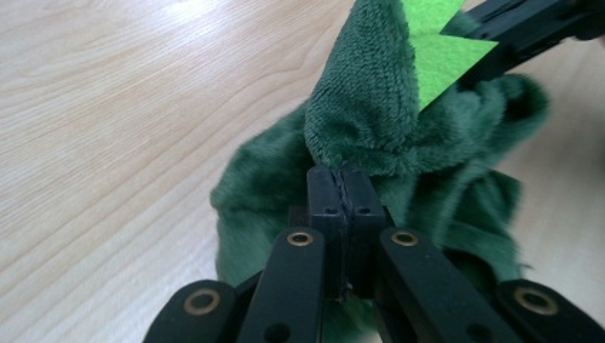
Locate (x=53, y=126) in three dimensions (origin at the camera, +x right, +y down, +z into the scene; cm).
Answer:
(-14.7, -2.7, 18.1)

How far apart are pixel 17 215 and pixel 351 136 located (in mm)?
173

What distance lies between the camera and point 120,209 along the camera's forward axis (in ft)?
0.542

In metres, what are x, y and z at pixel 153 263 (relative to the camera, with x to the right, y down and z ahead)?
(-0.075, 0.046, 0.156)

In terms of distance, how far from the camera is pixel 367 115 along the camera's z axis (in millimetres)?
100

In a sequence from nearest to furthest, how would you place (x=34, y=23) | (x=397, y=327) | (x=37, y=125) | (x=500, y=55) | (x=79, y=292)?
(x=397, y=327), (x=500, y=55), (x=79, y=292), (x=37, y=125), (x=34, y=23)

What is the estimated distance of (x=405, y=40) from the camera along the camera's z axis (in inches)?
3.60

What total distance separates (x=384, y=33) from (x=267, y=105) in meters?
0.126

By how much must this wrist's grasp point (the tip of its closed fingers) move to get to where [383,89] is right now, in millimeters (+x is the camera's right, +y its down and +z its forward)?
(15, -27, -16)

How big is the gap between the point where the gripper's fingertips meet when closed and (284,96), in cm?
11.7

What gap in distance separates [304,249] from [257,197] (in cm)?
4.7

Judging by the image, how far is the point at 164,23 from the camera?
22.8 centimetres

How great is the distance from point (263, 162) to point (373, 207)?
0.147ft

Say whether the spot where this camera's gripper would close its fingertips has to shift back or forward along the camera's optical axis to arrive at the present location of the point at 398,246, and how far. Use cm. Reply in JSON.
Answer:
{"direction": "back", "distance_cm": 4.4}

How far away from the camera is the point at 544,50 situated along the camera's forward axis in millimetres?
123

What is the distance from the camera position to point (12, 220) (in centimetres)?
15.5

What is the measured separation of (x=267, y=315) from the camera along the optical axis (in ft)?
0.165

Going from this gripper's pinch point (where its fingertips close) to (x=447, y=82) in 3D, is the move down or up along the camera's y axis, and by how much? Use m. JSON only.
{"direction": "up", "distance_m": 0.030}

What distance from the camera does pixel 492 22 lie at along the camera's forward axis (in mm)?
121

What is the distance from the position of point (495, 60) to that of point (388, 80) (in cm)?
6.3

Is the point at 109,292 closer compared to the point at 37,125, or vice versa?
the point at 109,292

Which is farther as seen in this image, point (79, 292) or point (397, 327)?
point (79, 292)

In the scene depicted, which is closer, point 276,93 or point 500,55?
point 500,55

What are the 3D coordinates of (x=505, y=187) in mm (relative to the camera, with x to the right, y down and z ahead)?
(114, 9, 173)

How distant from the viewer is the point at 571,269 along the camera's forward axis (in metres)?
0.186

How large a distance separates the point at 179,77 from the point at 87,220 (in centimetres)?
10.5

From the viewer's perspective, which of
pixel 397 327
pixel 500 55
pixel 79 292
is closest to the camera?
pixel 397 327
